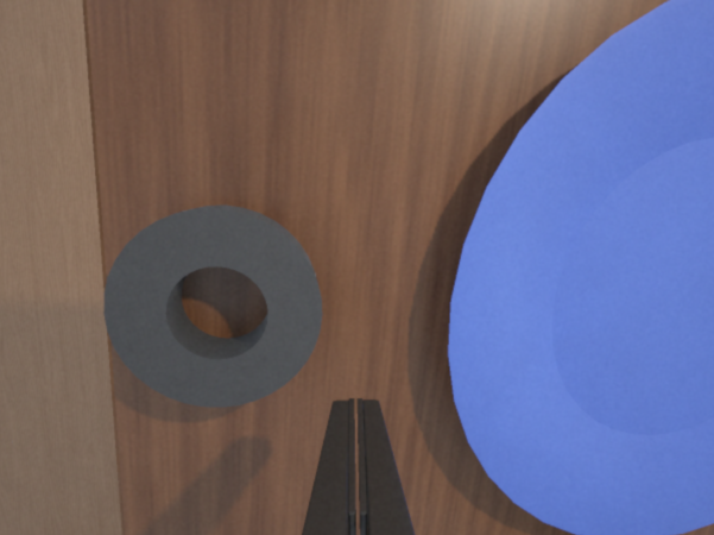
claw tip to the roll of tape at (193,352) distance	6 centimetres
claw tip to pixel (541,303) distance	9 centimetres
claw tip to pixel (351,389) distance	5 centimetres
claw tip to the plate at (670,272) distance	15 centimetres
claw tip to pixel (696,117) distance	17 centimetres
